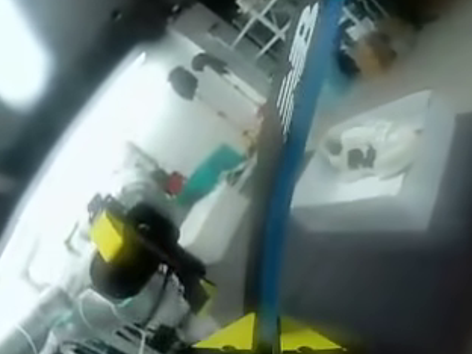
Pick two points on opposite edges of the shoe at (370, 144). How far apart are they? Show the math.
Real size ≈ 12.4 cm
Endpoints: (369, 123), (372, 176)
Size in the image = √((372 - 369)² + (176 - 123)²) = 53 px
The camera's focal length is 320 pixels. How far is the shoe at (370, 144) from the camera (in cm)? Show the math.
Distance = focal length × real size / size in the image = 320 × 12.4 / 53 = 74.9 cm
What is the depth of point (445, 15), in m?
2.648
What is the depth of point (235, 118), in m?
4.857
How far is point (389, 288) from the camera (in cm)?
50.0
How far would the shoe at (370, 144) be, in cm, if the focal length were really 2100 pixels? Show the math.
Distance = focal length × real size / size in the image = 2100 × 12.4 / 53 = 491.3 cm
